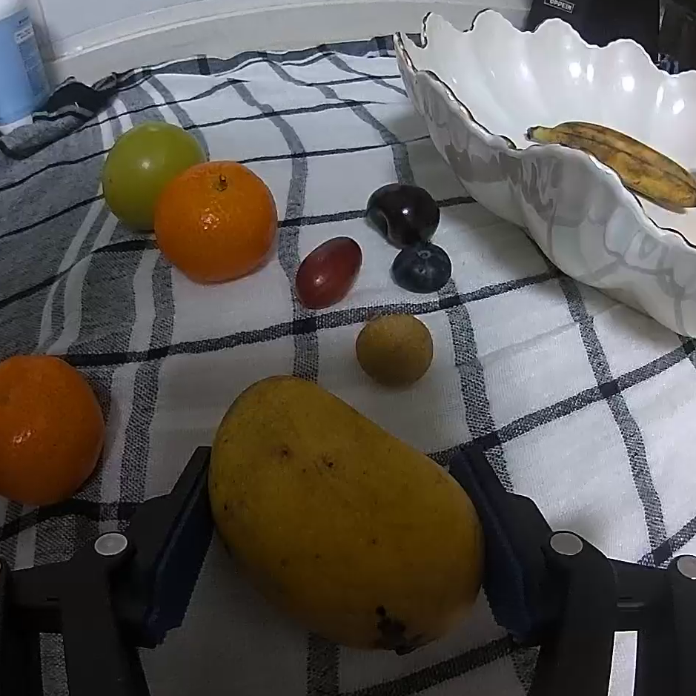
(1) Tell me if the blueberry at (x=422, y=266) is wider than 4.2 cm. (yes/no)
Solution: no
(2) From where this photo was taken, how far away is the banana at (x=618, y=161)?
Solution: Roughly 19.6 cm.
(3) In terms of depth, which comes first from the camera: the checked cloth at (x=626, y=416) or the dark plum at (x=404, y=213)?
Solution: The checked cloth, I think.
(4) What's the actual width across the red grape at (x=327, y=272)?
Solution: About 2.0 cm.
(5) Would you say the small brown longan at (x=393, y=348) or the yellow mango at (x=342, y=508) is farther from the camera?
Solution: The small brown longan.
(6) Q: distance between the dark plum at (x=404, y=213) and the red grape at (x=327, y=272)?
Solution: 4.3 cm
